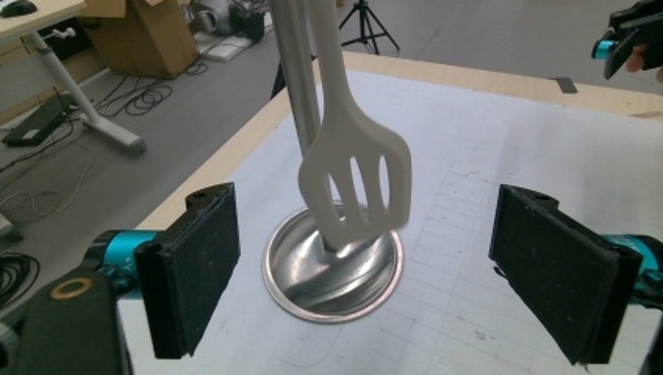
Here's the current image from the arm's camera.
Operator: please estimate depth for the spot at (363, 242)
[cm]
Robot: 35.5
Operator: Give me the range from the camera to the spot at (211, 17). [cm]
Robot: 217.9
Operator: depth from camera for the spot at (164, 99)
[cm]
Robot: 188.5
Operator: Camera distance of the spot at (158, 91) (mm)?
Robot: 1957
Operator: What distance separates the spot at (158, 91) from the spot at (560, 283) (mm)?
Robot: 2234
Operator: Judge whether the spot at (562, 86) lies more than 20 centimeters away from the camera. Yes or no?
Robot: Yes
